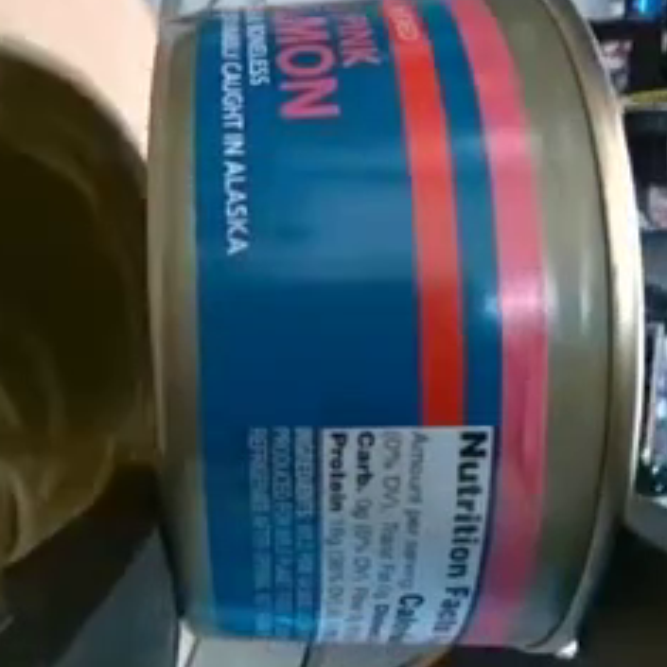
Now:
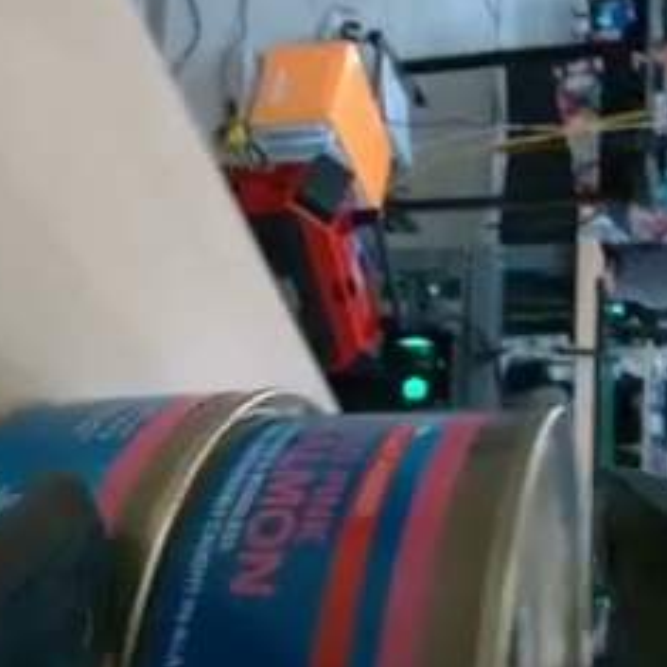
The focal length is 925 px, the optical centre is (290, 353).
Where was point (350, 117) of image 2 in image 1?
hidden
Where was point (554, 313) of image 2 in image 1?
hidden
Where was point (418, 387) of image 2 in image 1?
hidden
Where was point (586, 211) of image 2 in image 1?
hidden
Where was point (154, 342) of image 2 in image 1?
hidden
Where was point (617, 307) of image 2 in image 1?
hidden
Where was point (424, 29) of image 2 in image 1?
hidden
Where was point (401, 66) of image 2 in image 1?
hidden
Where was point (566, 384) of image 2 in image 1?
hidden
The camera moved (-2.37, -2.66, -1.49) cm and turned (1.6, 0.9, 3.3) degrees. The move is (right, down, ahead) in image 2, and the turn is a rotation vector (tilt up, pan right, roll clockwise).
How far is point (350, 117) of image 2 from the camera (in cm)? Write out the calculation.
Match in image 1: hidden, so can't triangulate
Estimated depth ≈ 240.2 cm
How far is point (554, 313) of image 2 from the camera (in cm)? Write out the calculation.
Match in image 1: hidden, so can't triangulate
Estimated depth ≈ 285.2 cm
